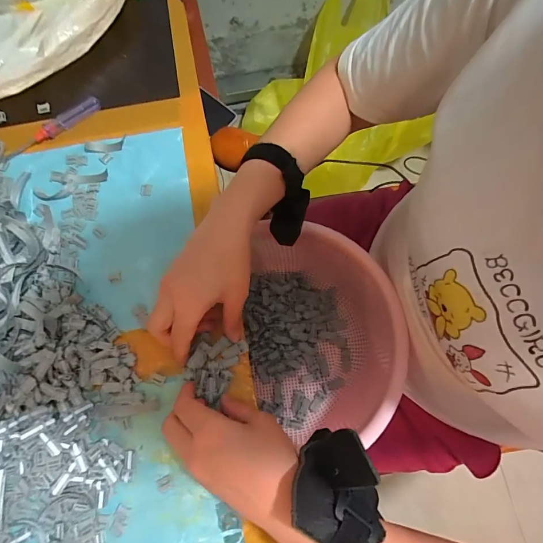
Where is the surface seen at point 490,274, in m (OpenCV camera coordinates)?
(0.144, 0.002, 0.227)

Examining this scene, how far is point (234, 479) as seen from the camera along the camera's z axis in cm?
25.0

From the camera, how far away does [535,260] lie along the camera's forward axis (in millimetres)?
214

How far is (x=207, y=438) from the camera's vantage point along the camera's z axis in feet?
0.838

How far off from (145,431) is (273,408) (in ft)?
0.576

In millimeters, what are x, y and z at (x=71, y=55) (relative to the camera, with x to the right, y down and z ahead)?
(-236, -256, 403)

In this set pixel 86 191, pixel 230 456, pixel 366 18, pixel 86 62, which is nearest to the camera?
pixel 230 456

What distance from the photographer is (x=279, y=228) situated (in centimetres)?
36.4

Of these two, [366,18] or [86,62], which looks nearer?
[86,62]

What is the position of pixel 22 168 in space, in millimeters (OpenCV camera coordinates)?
(-288, -119, 393)

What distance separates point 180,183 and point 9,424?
28.6 centimetres

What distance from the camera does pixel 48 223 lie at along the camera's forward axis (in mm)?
368

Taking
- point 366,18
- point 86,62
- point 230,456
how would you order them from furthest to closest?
point 366,18 > point 86,62 > point 230,456

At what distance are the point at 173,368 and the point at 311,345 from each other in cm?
19.3

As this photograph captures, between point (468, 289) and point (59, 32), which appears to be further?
point (59, 32)

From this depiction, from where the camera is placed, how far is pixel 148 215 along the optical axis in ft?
1.255

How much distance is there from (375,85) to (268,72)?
3.432ft

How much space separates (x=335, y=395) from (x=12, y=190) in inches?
17.87

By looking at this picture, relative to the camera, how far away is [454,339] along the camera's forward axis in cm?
24.9

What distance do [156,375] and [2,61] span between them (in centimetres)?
40.5

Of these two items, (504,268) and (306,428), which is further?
(306,428)

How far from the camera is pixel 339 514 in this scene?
23.7 cm

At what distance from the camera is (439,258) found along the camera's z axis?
252 mm
